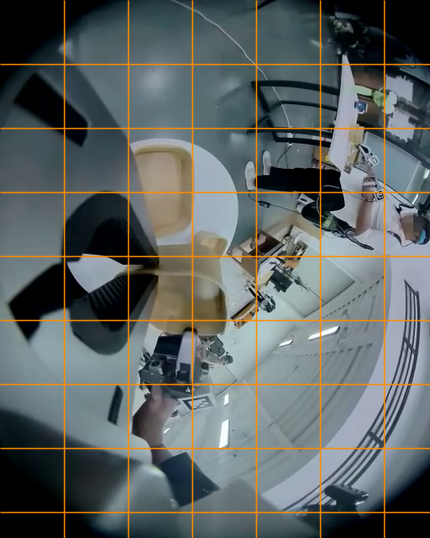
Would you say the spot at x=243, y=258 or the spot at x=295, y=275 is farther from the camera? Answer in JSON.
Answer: {"result": "spot at x=295, y=275"}
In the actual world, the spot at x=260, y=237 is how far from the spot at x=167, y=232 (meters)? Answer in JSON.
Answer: {"result_m": 2.26}
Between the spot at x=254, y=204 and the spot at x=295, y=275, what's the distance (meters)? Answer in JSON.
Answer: {"result_m": 4.03}
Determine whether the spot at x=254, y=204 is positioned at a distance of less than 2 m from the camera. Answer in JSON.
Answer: {"result": true}
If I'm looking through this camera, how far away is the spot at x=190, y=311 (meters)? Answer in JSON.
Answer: {"result_m": 0.20}
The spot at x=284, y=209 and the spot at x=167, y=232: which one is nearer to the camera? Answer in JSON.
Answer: {"result": "spot at x=167, y=232"}
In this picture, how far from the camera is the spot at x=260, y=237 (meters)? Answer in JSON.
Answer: {"result_m": 2.26}
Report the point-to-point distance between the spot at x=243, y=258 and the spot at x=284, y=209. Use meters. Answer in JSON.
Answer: {"result_m": 1.25}
